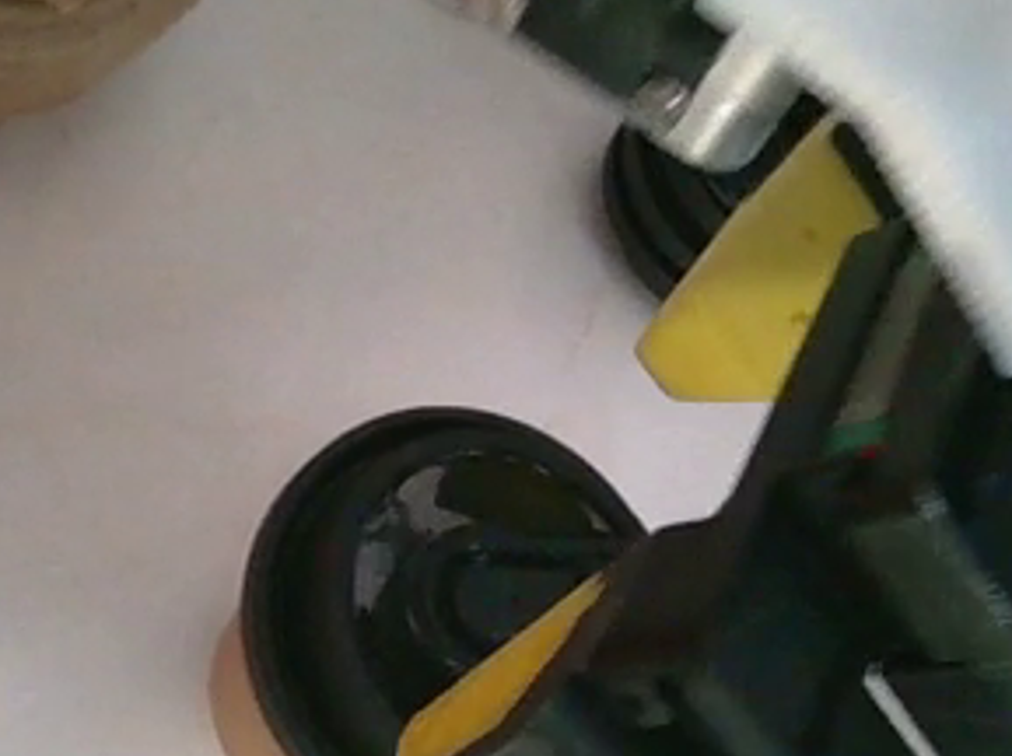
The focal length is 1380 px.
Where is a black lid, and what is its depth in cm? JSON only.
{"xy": [439, 526], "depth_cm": 25.8}
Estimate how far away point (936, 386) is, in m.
0.139
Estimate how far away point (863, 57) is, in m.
0.132
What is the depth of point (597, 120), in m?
0.449
